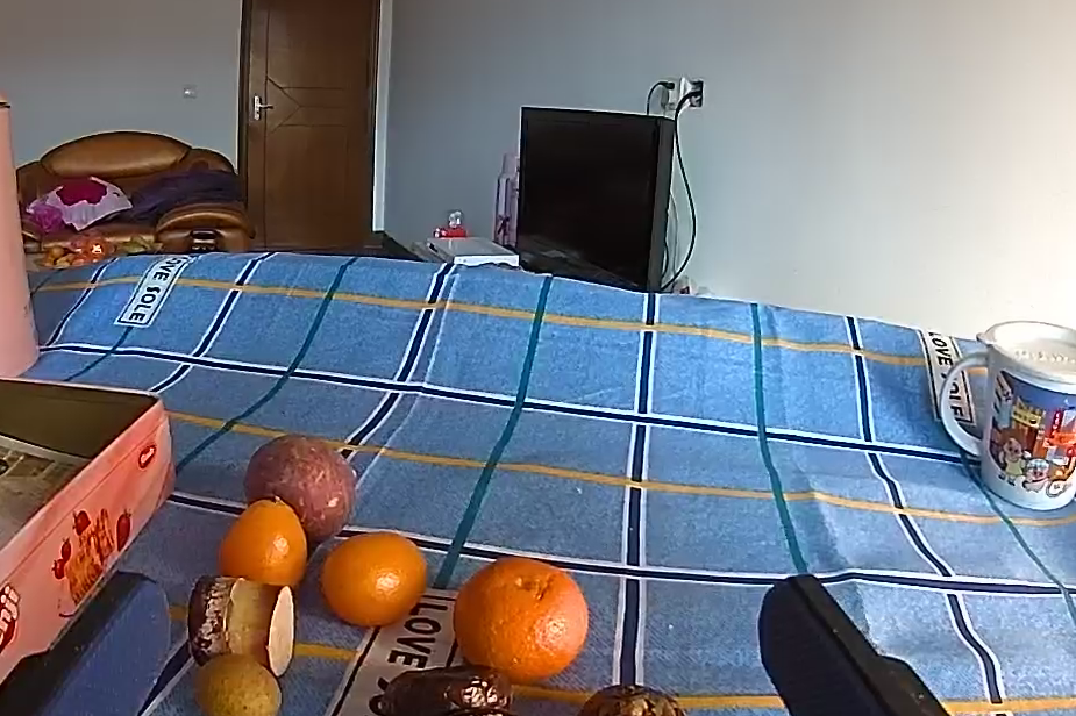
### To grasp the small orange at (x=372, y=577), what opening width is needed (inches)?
That'd be about 1.5in.

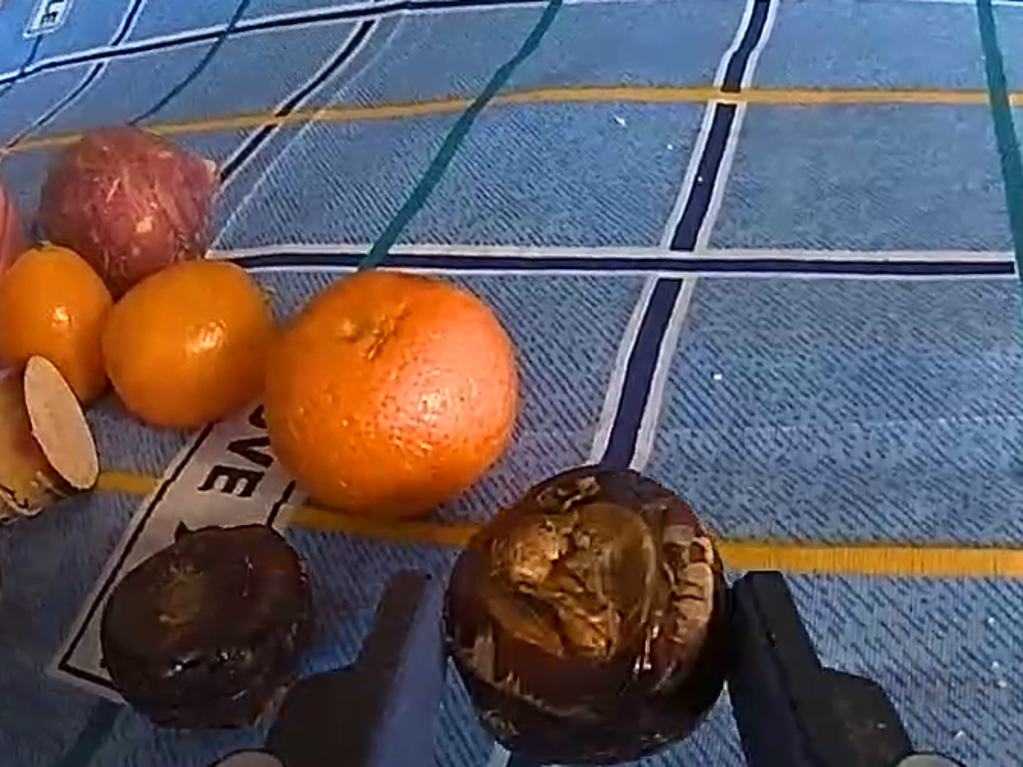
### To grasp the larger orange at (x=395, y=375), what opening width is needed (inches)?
That'd be about 1.7in.

